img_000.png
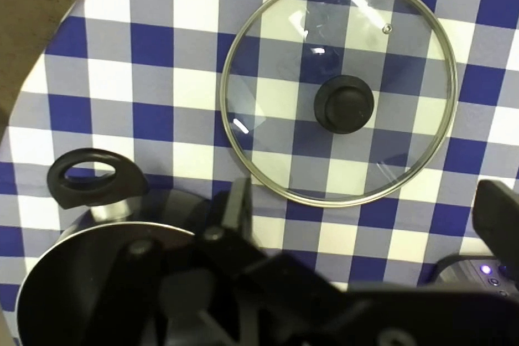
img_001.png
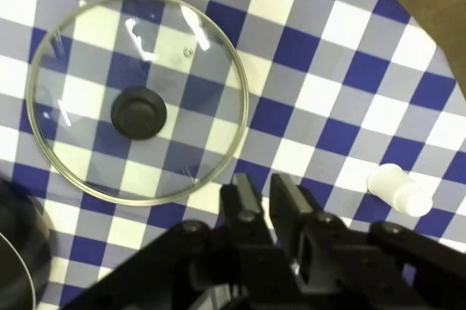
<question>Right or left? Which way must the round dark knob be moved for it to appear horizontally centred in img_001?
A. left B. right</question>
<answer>B.</answer>
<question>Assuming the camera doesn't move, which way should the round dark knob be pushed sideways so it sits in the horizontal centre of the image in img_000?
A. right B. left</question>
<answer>B.</answer>
